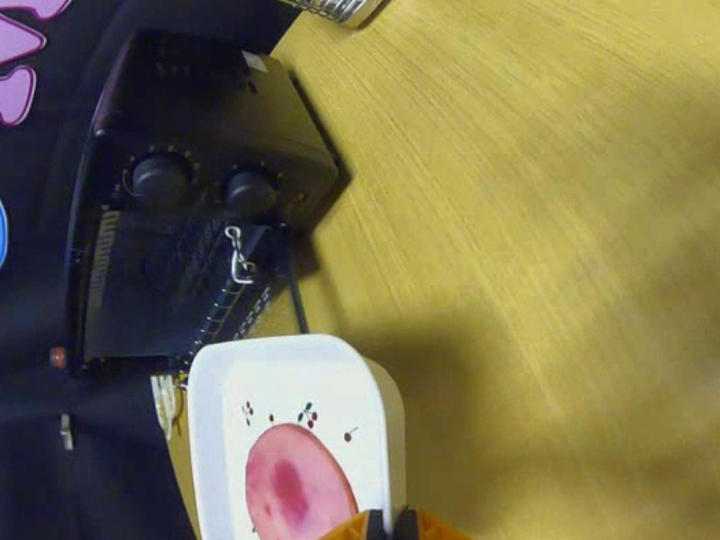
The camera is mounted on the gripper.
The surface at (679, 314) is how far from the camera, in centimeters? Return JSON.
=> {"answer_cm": 15.2}
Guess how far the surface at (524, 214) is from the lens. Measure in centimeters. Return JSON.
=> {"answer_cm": 22.7}
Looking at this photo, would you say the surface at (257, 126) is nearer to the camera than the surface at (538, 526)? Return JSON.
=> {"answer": false}
